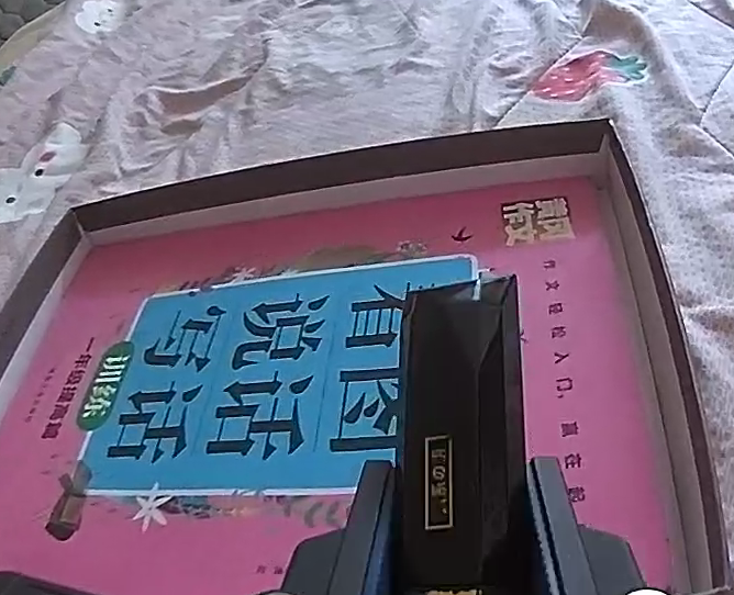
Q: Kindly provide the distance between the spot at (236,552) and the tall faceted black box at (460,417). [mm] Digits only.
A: 142
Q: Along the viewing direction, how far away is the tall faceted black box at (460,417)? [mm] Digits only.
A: 109
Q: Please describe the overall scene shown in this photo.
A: A robotic gripper holds a dark, glossy package over a shallow open box or tray. A pink cover with a blue panel and large Chinese characters lies inside the box. The box rests on a pale, wrinkled fabric printed with cartoon designs.
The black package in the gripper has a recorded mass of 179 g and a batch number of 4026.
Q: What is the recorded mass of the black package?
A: 179 g
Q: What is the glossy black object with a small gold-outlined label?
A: It appears to be a black package or small box held between the gripper's jaws.
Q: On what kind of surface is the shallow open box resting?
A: It is resting on a wrinkled, pale pink fabric with printed cartoon designs.
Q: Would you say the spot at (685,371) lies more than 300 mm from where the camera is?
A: nope
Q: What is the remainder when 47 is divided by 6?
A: The remainder is 5.
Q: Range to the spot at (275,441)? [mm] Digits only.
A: 248
